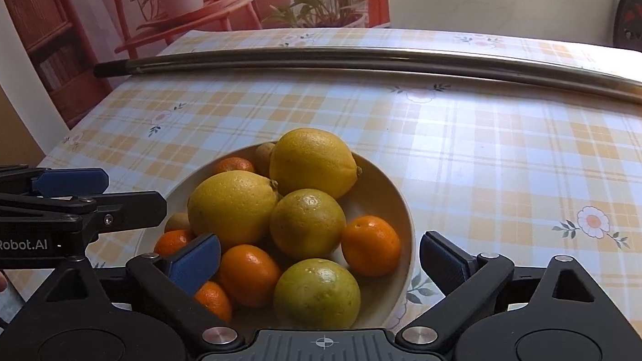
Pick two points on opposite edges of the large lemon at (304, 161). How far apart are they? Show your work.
True size ≈ 6.1 cm
Opposite edges: (270, 159), (356, 166)
Size in pixels = √((356 - 270)² + (166 - 159)²) = 86 px
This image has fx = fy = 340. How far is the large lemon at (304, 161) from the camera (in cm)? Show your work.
Distance from the camera = focal length · true size / size in pixels = 340 · 6.1 / 86 = 24.1 cm
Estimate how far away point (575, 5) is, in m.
1.037
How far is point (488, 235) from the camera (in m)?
0.215
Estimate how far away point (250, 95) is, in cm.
40.7
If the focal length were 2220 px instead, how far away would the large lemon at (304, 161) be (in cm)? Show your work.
Distance from the camera = focal length · true size / size in pixels = 2220 · 6.1 / 86 = 157.5 cm
